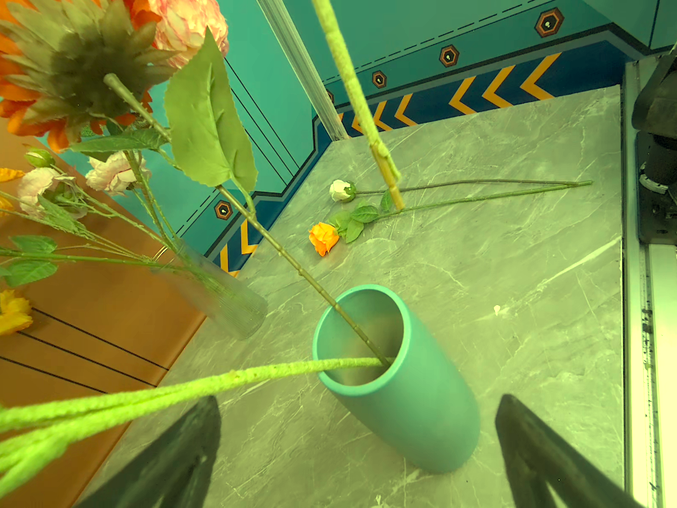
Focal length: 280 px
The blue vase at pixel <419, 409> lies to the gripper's right.
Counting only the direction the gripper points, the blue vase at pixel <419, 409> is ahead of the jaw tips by 63 mm.
